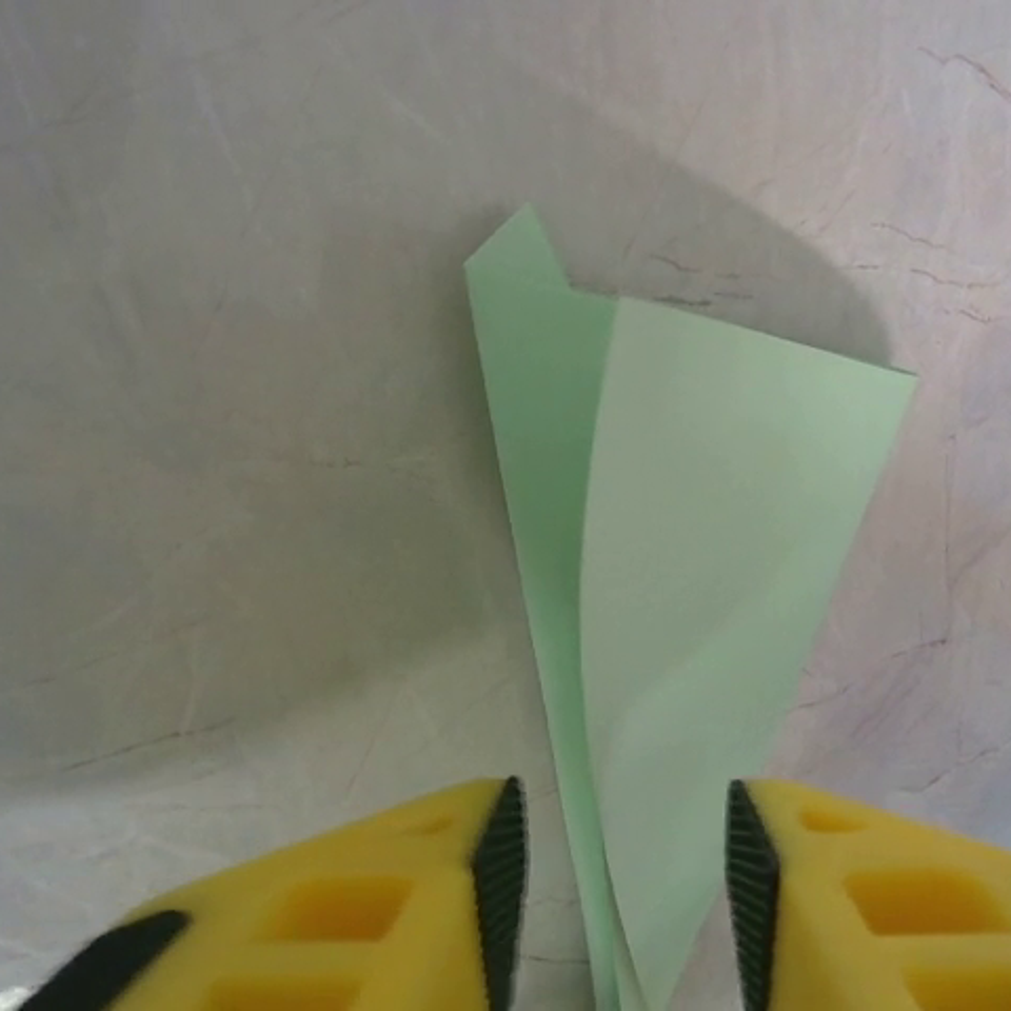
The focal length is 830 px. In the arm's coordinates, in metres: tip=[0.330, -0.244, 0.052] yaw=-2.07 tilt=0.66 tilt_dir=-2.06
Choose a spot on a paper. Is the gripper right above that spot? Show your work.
Paper: pixel (694, 462)
Where the gripper would land: (476, 676)
Error right in the image ≈ 0.037 m
Error up in the image ≈ 0.024 m
Image right, in the arm's axes = (cos(yaw), sin(yaw)) = (cos(-2.07), sin(-2.07)) = (-0.479, -0.878)
Image up, in the arm's axes = (-sin(yaw), cos(yaw)) = (0.878, -0.479)
Move = error right × image right + error up × image up = 0.037 × (-0.479, -0.878) + 0.024 × (0.878, -0.479) = (0.003, -0.044) m
New position = tip + move = (0.330, -0.244) + (0.003, -0.044) = (0.333, -0.288) m
Distance to move = √(0.003² + (-0.044)²) = 0.044 m
Lined up (within 0.02 m)? 0.044 ≥ 0.02, so no
